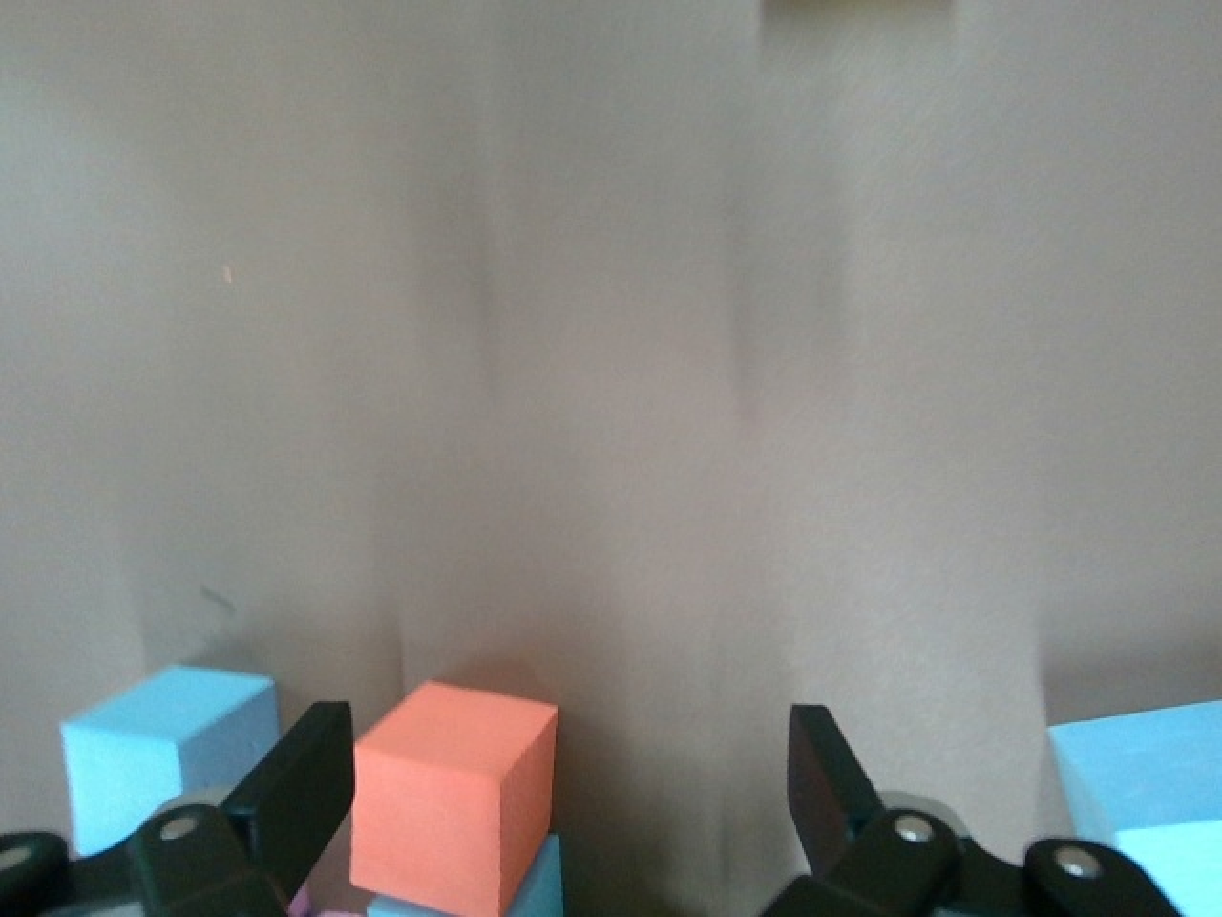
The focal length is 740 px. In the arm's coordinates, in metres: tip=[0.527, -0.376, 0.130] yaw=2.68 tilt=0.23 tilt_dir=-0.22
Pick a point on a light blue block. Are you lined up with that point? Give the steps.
Light blue block: pixel (188, 730)
Going straight down, the gripper lands at: (666, 572)
Offset right in the image ≈ -0.196 m
Offset up in the image ≈ -0.064 m
Image right, in the arm's axes = (cos(yaw), sin(yaw)) = (cos(2.68), sin(2.68)) = (-0.895, 0.445)
Image up, in the arm's axes = (-sin(yaw), cos(yaw)) = (-0.445, -0.895)
Move = offset right × image right + offset up × image up = -0.196 × (-0.895, 0.445) + (-0.064) × (-0.445, -0.895) = (0.204, -0.030) m
Target = tip + move = (0.527, -0.376) + (0.204, -0.030) = (0.731, -0.406) m
Distance to move = √(0.204² + (-0.030)²) = 0.206 m
Lined up (within 0.02 m)? 0.206 ≥ 0.02, so no
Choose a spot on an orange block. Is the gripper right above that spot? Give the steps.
Orange block: pixel (451, 807)
Going straight down, the gripper lands at: (666, 572)
Offset right in the image ≈ -0.069 m
Offset up in the image ≈ -0.071 m
Image right, in the arm's axes = (cos(yaw), sin(yaw)) = (cos(2.68), sin(2.68)) = (-0.895, 0.445)
Image up, in the arm's axes = (-sin(yaw), cos(yaw)) = (-0.445, -0.895)
Move = offset right × image right + offset up × image up = -0.069 × (-0.895, 0.445) + (-0.071) × (-0.445, -0.895) = (0.093, 0.033) m
Target = tip + move = (0.527, -0.376) + (0.093, 0.033) = (0.620, -0.343) m
Distance to move = √(0.093² + 0.033²) = 0.099 m
Lined up (within 0.02 m)? 0.099 ≥ 0.02, so no
